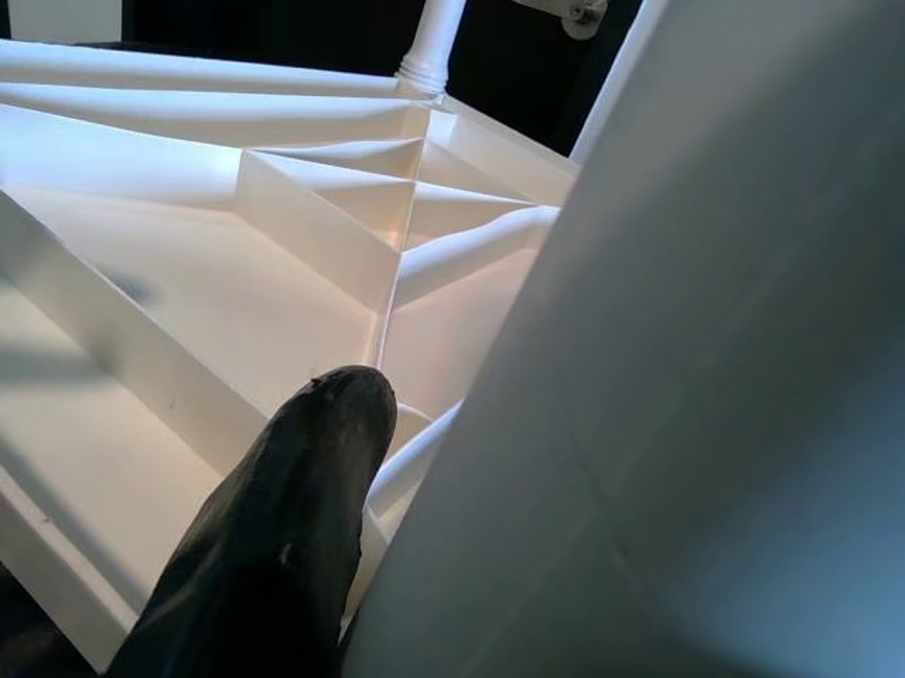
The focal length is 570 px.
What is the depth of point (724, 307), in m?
0.07
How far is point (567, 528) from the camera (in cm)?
7.3
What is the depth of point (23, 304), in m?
0.15
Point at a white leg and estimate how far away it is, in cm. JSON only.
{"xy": [422, 69], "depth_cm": 44.3}
